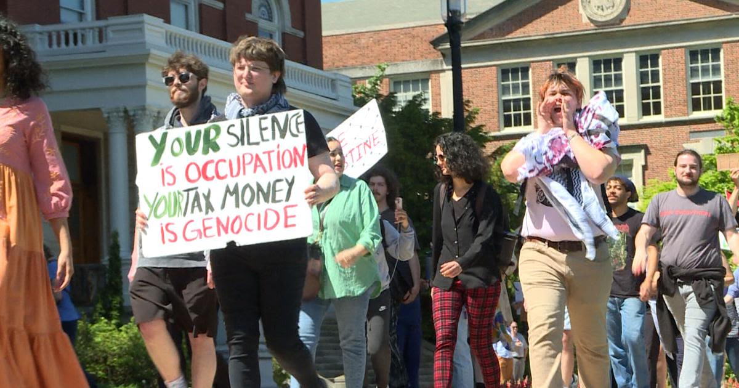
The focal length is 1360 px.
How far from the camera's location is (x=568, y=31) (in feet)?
171

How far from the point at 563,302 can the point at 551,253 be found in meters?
0.28

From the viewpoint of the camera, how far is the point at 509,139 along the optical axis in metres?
52.6

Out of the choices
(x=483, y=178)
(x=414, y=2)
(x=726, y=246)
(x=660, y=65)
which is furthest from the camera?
(x=414, y=2)

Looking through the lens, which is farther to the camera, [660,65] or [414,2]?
[414,2]

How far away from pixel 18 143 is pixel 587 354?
3509mm

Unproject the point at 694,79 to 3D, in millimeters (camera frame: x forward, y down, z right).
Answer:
(50750, -4273, 12086)

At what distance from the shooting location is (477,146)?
32.8 feet

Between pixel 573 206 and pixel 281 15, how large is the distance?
28.0 metres

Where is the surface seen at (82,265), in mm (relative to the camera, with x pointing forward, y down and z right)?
(24609, 1283, -5183)

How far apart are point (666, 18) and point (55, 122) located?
30.9 meters

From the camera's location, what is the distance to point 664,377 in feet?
38.7

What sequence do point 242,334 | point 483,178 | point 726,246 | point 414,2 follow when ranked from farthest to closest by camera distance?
point 414,2
point 726,246
point 483,178
point 242,334

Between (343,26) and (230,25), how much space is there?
108 feet

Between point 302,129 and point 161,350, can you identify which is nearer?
point 302,129

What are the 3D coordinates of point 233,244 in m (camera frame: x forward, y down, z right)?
(6.64, 0.25, -0.66)

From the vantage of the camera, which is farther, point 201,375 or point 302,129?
point 201,375

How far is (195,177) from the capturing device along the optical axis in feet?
22.4

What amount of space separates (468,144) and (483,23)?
144 feet

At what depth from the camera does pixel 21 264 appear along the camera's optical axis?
5.89m

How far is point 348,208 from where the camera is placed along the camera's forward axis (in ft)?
29.7

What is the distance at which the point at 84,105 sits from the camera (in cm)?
2427

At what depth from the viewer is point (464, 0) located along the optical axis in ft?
59.9
